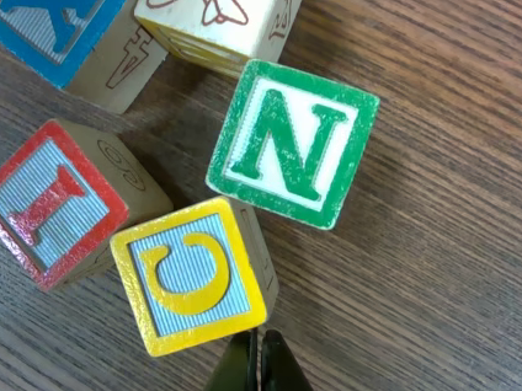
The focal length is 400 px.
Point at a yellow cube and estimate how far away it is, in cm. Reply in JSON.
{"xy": [192, 257], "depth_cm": 8.7}
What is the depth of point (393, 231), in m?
0.111
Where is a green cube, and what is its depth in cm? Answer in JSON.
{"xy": [293, 138], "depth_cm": 8.4}
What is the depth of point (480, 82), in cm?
10.7
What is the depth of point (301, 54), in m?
0.113
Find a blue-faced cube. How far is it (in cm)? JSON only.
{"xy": [67, 26], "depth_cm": 8.9}
